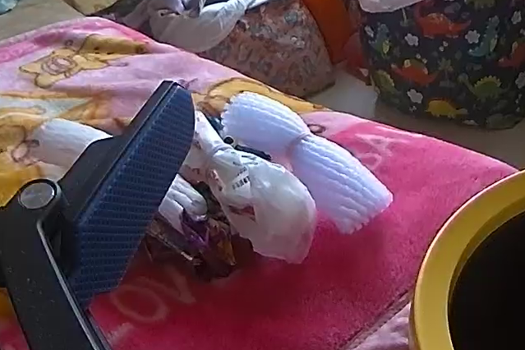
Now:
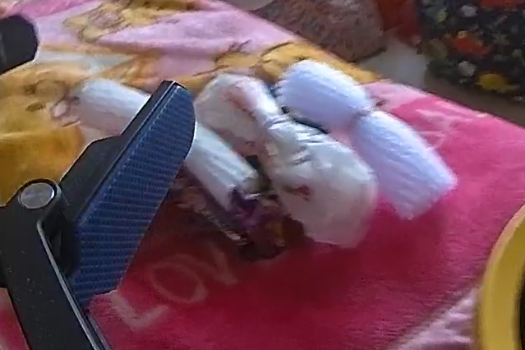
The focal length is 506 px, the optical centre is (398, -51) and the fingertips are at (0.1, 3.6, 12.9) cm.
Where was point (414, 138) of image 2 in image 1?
[350, 158]
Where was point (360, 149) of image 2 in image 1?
[299, 171]
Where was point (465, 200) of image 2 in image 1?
[403, 215]
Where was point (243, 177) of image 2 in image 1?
[191, 201]
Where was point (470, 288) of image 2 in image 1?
[411, 294]
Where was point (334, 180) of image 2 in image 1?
[273, 199]
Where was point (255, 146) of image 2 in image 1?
[201, 173]
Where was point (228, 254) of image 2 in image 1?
[186, 275]
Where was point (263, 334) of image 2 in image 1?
[222, 346]
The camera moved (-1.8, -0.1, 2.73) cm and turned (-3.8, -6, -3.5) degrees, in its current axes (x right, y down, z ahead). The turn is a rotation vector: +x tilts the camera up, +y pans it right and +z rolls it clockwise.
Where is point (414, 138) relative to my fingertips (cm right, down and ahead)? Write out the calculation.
In image 1: (350, 158)
Lens distortion: too large to triangulate
Estimated depth ≈ 32.5 cm
Right of the camera ≈ 1.1 cm
Down from the camera ≈ 12.8 cm
Offset = (right, down, depth) - fingertips = (1.1, 12.8, 32.5) - (0.1, 3.6, 12.9) = (1.0, 9.2, 19.6) cm
Between the fingers? no
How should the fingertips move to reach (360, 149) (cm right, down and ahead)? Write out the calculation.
In image 1: (299, 171)
Lens distortion: too large to triangulate
Estimated depth ≈ 32.2 cm
Right of the camera ≈ -2.6 cm
Down from the camera ≈ 13.6 cm
Offset = (right, down, depth) - fingertips = (-2.6, 13.6, 32.2) - (0.1, 3.6, 12.9) = (-2.7, 10.0, 19.3) cm
Between the fingers? no
